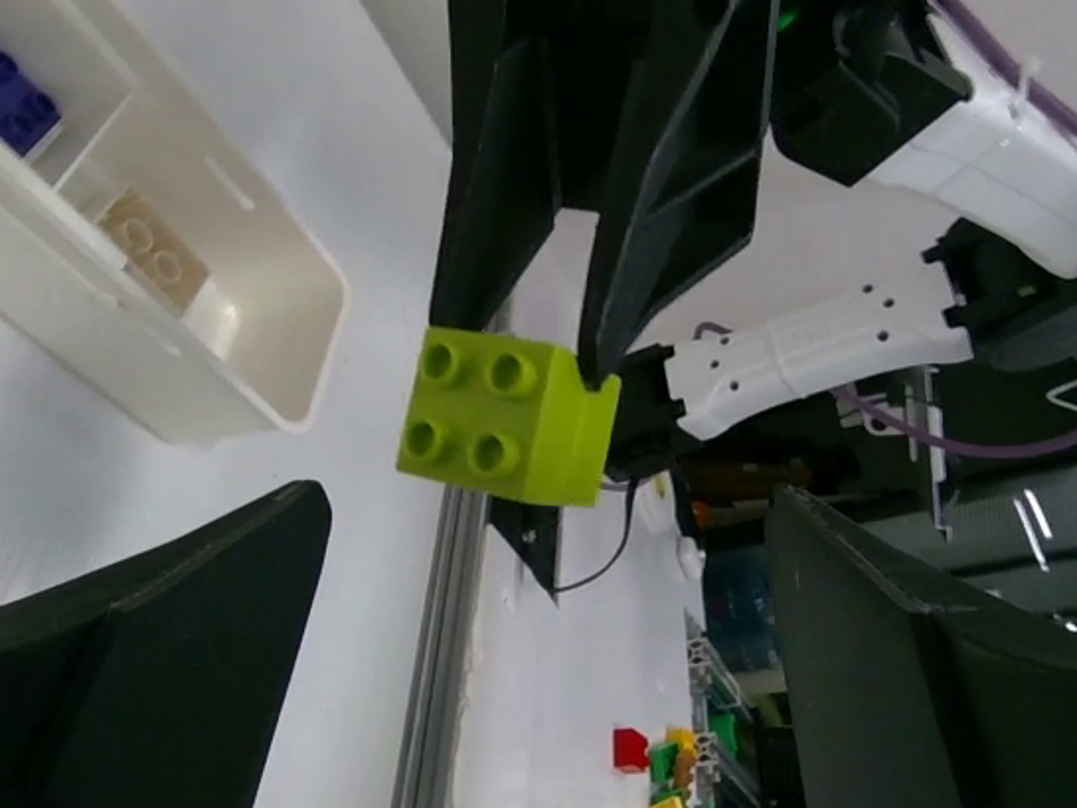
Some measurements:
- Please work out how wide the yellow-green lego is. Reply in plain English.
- Edge to edge, the yellow-green lego spans 3.1 centimeters.
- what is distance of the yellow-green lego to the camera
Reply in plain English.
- Relative to the camera, the yellow-green lego sits at a depth of 15.4 centimeters.
